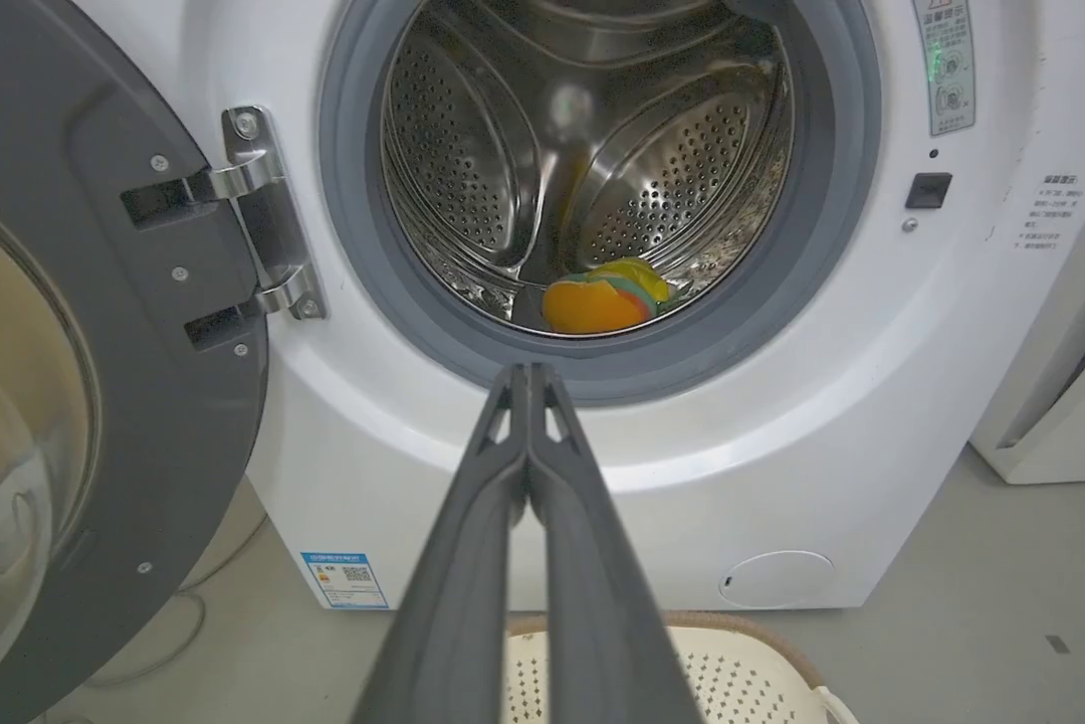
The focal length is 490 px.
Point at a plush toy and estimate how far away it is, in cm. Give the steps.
Location: (603, 300)
Endpoints: (545, 318), (663, 280)
Apparent size = √((663 - 545)² + (318 - 280)²) = 124 px
True size ≈ 16.1 cm
Depth = focal length · true size / apparent size = 490 · 16.1 / 124 = 63.6 cm
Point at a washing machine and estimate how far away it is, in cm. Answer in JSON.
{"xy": [254, 202], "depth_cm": 30.8}
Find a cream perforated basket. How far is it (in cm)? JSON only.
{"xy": [754, 680], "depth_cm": 41.4}
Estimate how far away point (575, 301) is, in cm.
59.8
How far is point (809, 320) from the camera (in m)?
0.351
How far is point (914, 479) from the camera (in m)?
0.410
